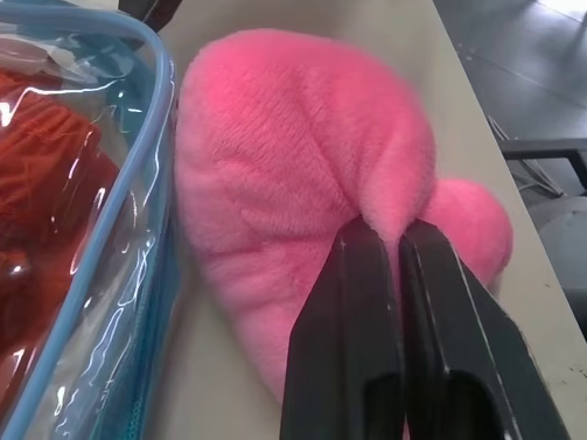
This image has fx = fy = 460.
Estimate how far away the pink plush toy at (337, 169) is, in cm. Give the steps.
Physical size: about 5.7 cm
Opposite edges: (195, 248), (426, 121)
Size in the image = sqrt((426 - 195)^2 + (248 - 121)^2) = 264 px
Distance from the camera = focal length * physical size / size in the image = 460 * 5.7 / 264 = 9.9 cm
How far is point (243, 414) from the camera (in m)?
0.11
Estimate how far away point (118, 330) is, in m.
0.10
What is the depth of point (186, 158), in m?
0.10
